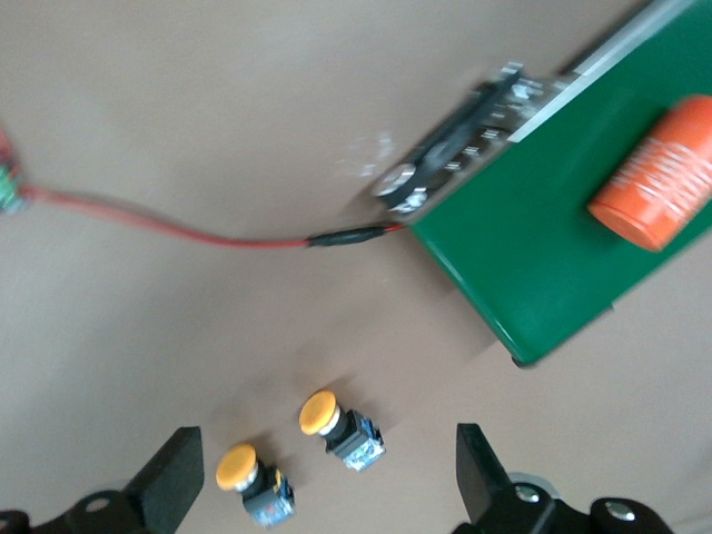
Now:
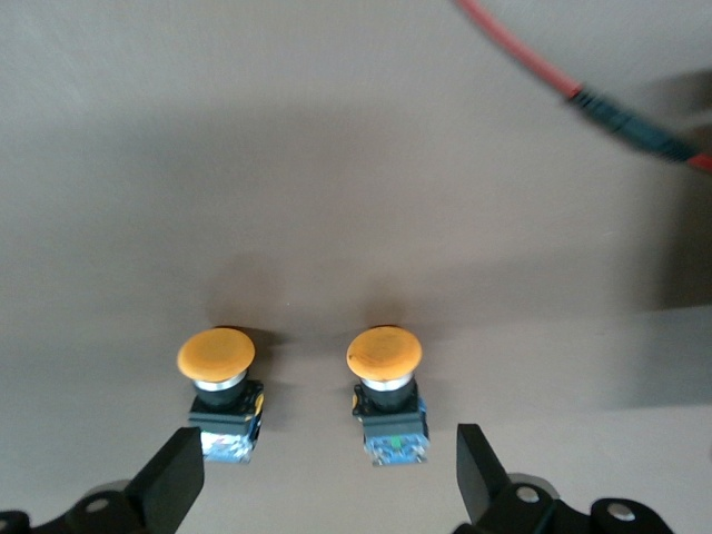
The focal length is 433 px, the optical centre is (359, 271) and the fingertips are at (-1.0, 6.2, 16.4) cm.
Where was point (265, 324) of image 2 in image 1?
[253, 432]
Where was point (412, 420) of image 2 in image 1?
[358, 435]
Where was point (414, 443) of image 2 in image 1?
[371, 446]
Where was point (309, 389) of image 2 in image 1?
[302, 452]
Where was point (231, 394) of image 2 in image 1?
[258, 481]
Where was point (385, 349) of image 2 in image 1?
[316, 409]
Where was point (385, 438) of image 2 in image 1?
[353, 453]
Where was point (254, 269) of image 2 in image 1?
[227, 409]
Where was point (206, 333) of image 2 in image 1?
[225, 457]
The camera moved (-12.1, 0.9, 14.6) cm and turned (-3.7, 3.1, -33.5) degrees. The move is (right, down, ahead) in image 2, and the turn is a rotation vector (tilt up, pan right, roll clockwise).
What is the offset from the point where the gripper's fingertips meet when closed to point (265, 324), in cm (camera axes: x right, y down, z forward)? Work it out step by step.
In image 1: (253, 432)
Lens distortion: small
Without the rotation = (253, 432) rotated by (3.7, -3.1, 33.5) degrees = (167, 314)
Disparity in x = 167 - 265 = -98 px
Pixels from centre = 167 - 359 = -192 px
Depth = (focal length × move right - pixels from centre × move ahead) / disparity = (433 × (-12.1) - (-192) × 14.6) / (-98) = (-5239.3 - (-2803.2)) / (-98) = -2436.1 / (-98) = 24.9 cm
Right of the camera = (x - centre x) × depth / focal length = (265 - 359) × 24.9 / 433 = -5.4 cm
Down from the camera = (y - centre y) × depth / focal length = (324 - 271) × 24.9 / 433 = 3.0 cm
From the fingertips = (right, down, depth) - fingertips = (-5.4, 3.0, 24.9) - (-1.0, 6.2, 16.4) = (-4.4, -3.2, 8.5) cm
Between the fingers? no
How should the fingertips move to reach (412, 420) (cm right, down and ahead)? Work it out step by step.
In image 1: (358, 435)
Lens distortion: small
Without the rotation = (358, 435) rotated by (3.7, -3.1, 33.5) degrees = (255, 372)
Disparity in x = 255 - 412 = -157 px
Pixels from centre = 255 - 359 = -104 px
Depth = (focal length × move right - pixels from centre × move ahead) / disparity = (433 × (-12.1) - (-104) × 14.6) / (-157) = (-5239.3 - (-1518.4)) / (-157) = -3720.9 / (-157) = 23.7 cm
Right of the camera = (x - centre x) × depth / focal length = (412 - 359) × 23.7 / 433 = 2.9 cm
Down from the camera = (y - centre y) × depth / focal length = (420 - 271) × 23.7 / 433 = 8.2 cm
From the fingertips = (right, down, depth) - fingertips = (2.9, 8.2, 23.7) - (-1.0, 6.2, 16.4) = (3.9, 2.0, 7.3) cm
Between the fingers? no
